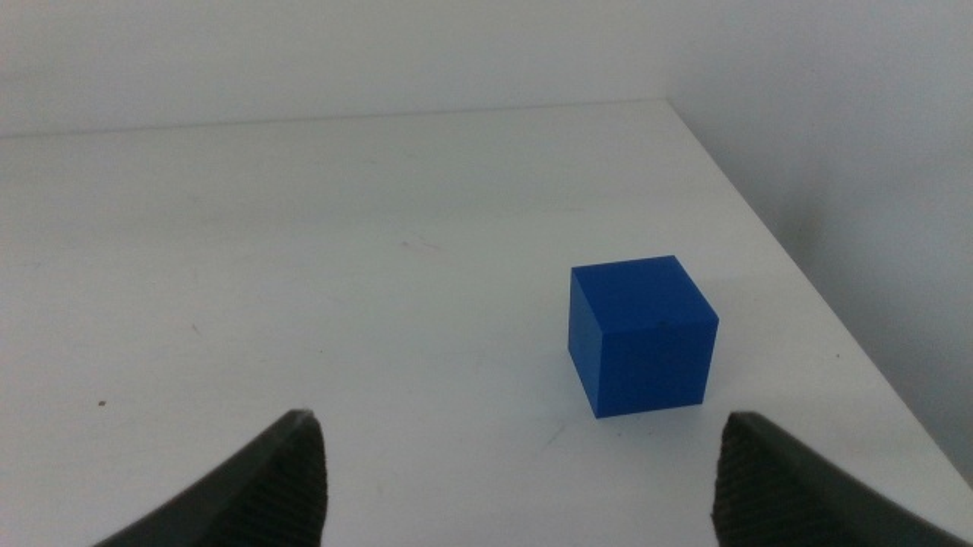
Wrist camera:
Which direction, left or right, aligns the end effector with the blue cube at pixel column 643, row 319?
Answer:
Right.
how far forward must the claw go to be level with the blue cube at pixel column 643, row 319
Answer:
16.2 centimetres.
